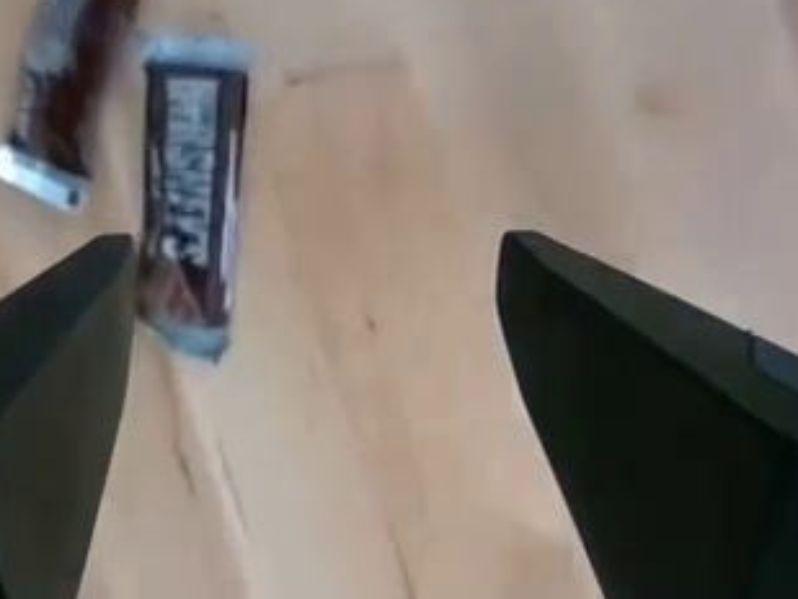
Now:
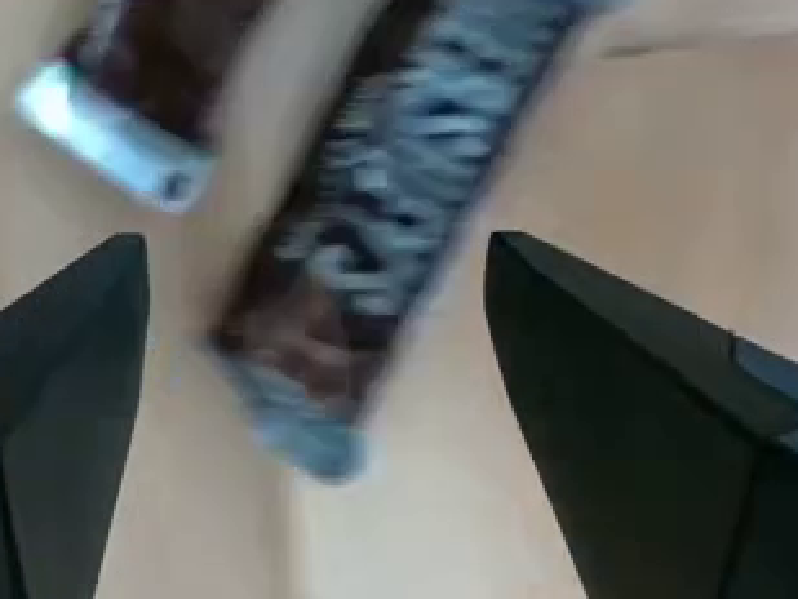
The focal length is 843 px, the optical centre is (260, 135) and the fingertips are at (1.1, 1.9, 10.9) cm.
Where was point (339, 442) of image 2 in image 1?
[219, 340]
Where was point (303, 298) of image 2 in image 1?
[167, 269]
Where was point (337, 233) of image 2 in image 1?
[168, 230]
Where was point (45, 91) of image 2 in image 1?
[2, 158]
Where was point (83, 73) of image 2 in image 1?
[19, 147]
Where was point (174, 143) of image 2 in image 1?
[70, 176]
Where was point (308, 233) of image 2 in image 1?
[157, 233]
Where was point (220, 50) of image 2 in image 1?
[82, 123]
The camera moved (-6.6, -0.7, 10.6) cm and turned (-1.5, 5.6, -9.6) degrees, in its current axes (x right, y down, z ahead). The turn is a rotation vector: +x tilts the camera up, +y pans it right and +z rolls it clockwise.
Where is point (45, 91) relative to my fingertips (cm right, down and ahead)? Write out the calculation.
In image 1: (2, 158)
Lens distortion: small
With the camera's turn undone = (2, 158) rotated by (1.5, -5.6, 9.6) degrees = (-89, 84)
Shift in x = -89 − 45 = -134 px
Pixels from centre = -89 − 260 = -349 px
Depth = (focal length × move right − pixels from centre × move ahead) ÷ shift = (843 × (-6.6) − (-349) × 10.6) ÷ (-134) = (-5563.8 − (-3699.4)) ÷ (-134) = -1864.4 ÷ (-134) = 13.9 cm
Right of the camera = (x − centre x) × depth ÷ focal length = (45 − 260) × 13.9 ÷ 843 = -3.5 cm
Down from the camera = (y − centre y) × depth ÷ focal length = (91 − 135) × 13.9 ÷ 843 = -0.7 cm
From the fingertips = (right, down, depth) − fingertips = (-3.5, -0.7, 13.9) − (1.1, 1.9, 10.9) = (-4.6, -2.6, 3.0) cm
Would closing now pinch that exact spot? no
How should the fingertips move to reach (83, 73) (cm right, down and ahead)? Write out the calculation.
In image 1: (19, 147)
Lens distortion: small
With the camera's turn undone = (19, 147) rotated by (1.5, -5.6, 9.6) degrees = (-69, 76)
Shift in x = -69 − 83 = -152 px
Pixels from centre = -69 − 260 = -329 px
Depth = (focal length × move right − pixels from centre × move ahead) ÷ shift = (843 × (-6.6) − (-329) × 10.6) ÷ (-152) = (-5563.8 − (-3487.4)) ÷ (-152) = -2076.4 ÷ (-152) = 13.7 cm
Right of the camera = (x − centre x) × depth ÷ focal length = (83 − 260) × 13.7 ÷ 843 = -2.9 cm
Down from the camera = (y − centre y) × depth ÷ focal length = (73 − 135) × 13.7 ÷ 843 = -1.0 cm
From the fingertips = (right, down, depth) − fingertips = (-2.9, -1.0, 13.7) − (1.1, 1.9, 10.9) = (-4.0, -2.9, 2.8) cm
Would closing now pinch that exact spot? no
